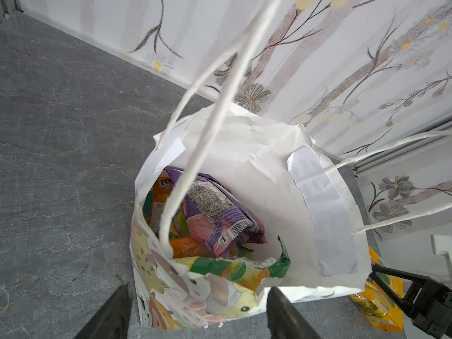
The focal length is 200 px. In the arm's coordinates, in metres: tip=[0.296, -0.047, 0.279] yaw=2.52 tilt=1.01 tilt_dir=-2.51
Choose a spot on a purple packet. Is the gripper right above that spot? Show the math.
Purple packet: at (216, 213)
Spot straight below the gripper: (117, 292)
Gap right in the image ≈ 0.075 m
Gap up in the image ≈ 0.077 m
Image right, in the arm's axes = (cos(yaw), sin(yaw)) = (cos(2.52), sin(2.52)) = (-0.813, 0.582)
Image up, in the arm's axes = (-sin(yaw), cos(yaw)) = (-0.582, -0.813)
Move = gap right * image right + gap up * image up = 0.075 * (-0.813, 0.582) + 0.077 * (-0.582, -0.813) = (-0.106, -0.019) m
New position = tip + move = (0.296, -0.047) + (-0.106, -0.019) = (0.190, -0.066) m
Length of the move = sqrt((-0.106)^2 + (-0.019)^2) = 0.108 m
Lined up (within 0.02 m)? 0.108 >= 0.02, so no
